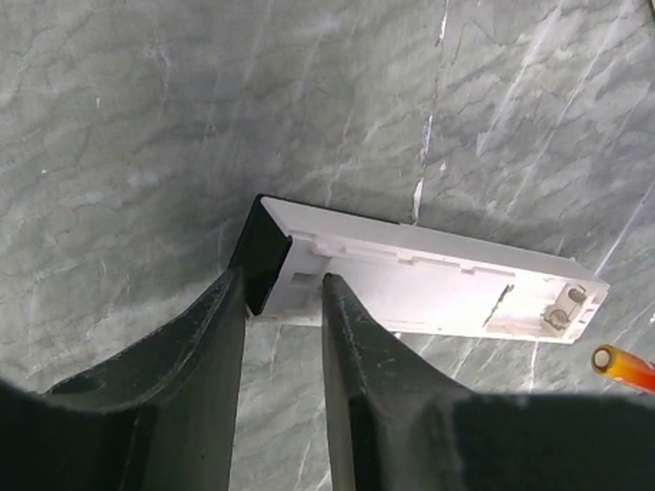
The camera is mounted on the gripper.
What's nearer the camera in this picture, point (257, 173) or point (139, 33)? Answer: point (139, 33)
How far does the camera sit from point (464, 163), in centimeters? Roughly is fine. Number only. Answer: 18
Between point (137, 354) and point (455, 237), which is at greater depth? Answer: point (455, 237)
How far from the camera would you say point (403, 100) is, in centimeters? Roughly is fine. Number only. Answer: 16
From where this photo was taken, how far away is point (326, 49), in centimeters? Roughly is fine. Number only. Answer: 14
